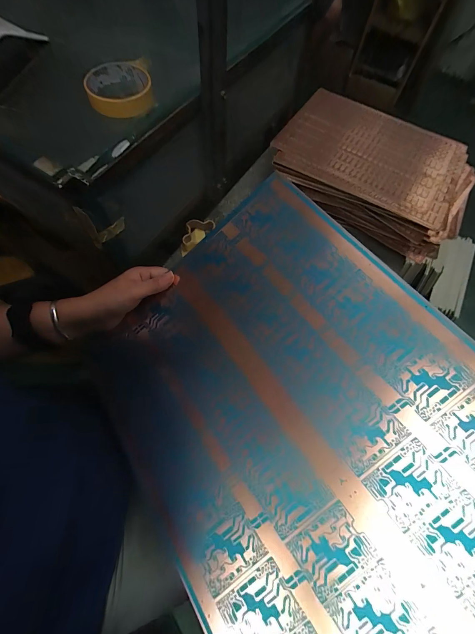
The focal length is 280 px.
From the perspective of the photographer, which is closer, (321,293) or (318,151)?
(321,293)

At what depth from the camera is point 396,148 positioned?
0.575 meters

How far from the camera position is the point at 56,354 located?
1.192 ft

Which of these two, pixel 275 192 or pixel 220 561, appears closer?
pixel 220 561

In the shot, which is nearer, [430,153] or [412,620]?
[412,620]

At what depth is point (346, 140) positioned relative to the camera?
0.562 m

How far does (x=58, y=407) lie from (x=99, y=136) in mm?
430

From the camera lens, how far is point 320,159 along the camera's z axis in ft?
1.806

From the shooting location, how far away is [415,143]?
580 millimetres

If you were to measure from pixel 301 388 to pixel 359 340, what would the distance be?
0.268 feet

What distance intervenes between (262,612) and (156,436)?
18.9 cm

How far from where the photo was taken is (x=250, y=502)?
0.287 meters

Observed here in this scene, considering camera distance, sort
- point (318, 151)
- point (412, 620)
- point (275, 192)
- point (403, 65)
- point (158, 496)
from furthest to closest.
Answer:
point (403, 65) > point (318, 151) > point (275, 192) > point (158, 496) > point (412, 620)

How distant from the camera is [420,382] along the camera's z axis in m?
0.278

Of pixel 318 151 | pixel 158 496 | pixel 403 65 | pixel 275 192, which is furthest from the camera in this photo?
pixel 403 65

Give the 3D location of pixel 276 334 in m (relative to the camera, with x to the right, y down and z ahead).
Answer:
(0.045, 0.020, 0.330)

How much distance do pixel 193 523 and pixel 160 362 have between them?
0.179 metres

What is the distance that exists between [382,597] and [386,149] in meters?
0.696

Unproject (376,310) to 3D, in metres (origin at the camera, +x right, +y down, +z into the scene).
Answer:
(0.152, -0.007, 0.305)

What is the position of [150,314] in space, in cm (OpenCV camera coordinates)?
(-12.0, -0.4, 38.3)

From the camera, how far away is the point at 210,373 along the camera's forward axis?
338 millimetres

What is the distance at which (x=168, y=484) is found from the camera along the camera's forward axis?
1.030 ft

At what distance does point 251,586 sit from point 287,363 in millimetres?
212
